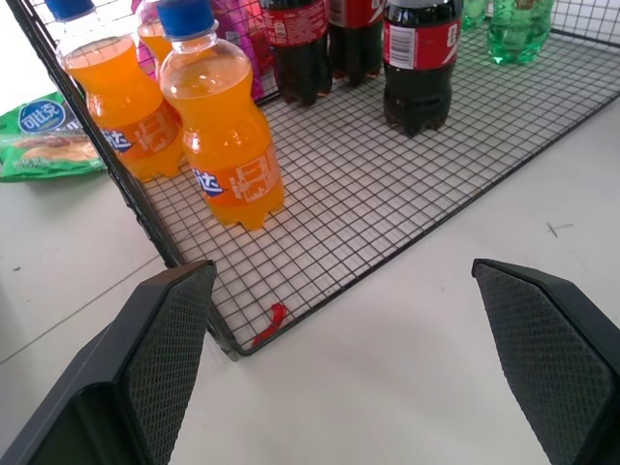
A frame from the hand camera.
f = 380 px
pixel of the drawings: not in the image
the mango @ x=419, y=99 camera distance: not visible
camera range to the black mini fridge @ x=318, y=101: not in frame
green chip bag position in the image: x=43, y=145
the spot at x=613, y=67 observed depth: 368 mm
